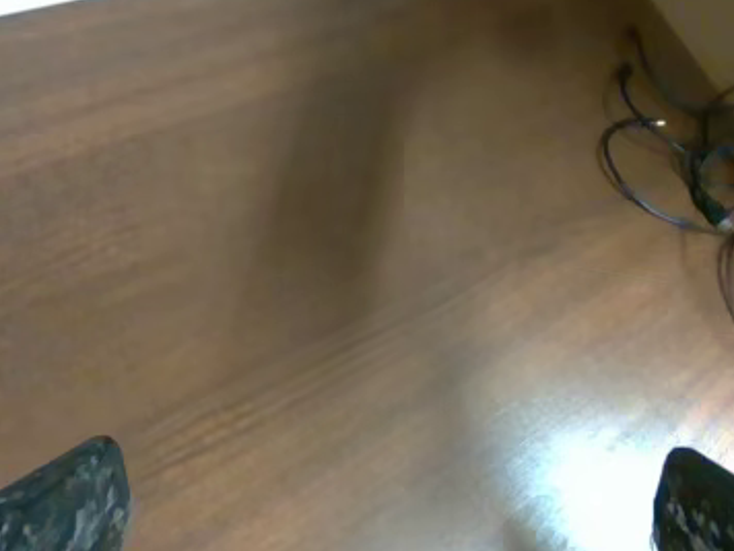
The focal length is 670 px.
Is pixel column 506, row 34 in front of pixel column 477, row 446, as seen from the camera? Answer yes or no.
Answer:
No
Is pixel column 621, row 514 in front of pixel column 89, row 298, as seen from the camera? Answer yes or no.
Answer:
No
Estimate the distance between the camera and pixel column 582, row 386. Round it.
Answer:
Approximately 65 cm
Estimate how far from the lens pixel column 122, row 75 is. Round it.
Answer:
Approximately 61 cm
How far from pixel column 477, row 446 is pixel column 122, row 75? Round it.
Answer:
Approximately 46 cm
What's the camera depth reading for pixel column 81, row 95? Round it.
Answer:
Approximately 59 cm
